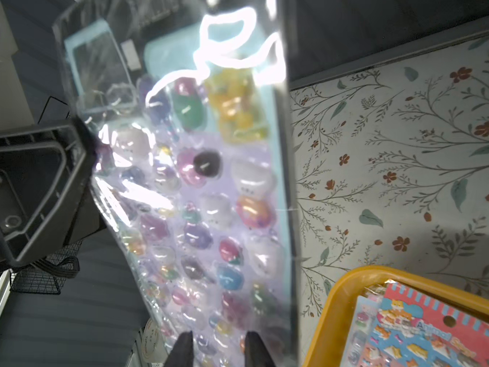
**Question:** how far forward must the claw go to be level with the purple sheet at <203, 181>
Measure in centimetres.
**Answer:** Depth-wise, along the approach, the purple sheet at <203, 181> lies in front of the fingers by 0.8 centimetres.

